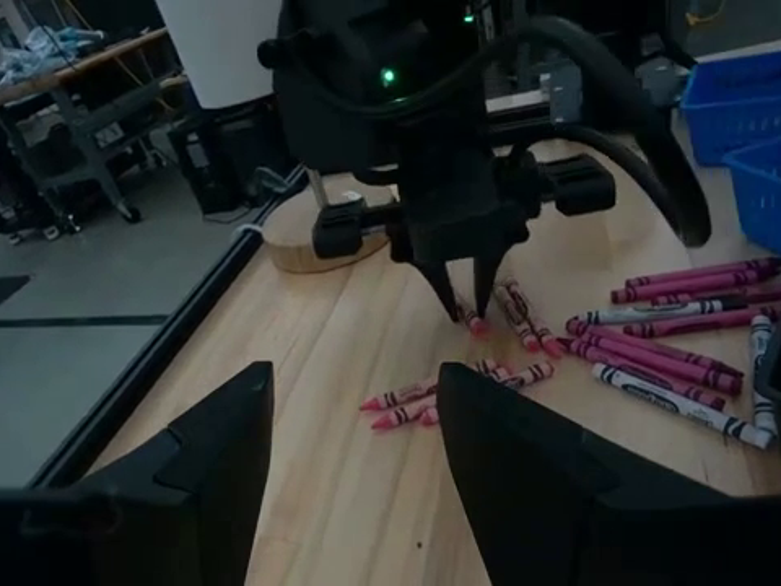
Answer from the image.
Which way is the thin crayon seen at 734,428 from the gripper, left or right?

Right

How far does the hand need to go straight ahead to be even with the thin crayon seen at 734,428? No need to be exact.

Roughly 4 inches

